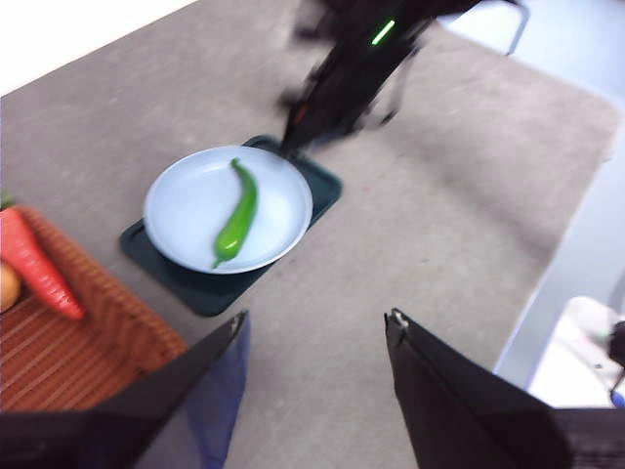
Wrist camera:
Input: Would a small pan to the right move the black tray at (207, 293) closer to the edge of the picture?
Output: yes
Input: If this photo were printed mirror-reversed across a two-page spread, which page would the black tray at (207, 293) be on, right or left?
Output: right
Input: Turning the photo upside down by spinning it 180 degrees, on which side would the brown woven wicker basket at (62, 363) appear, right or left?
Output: right
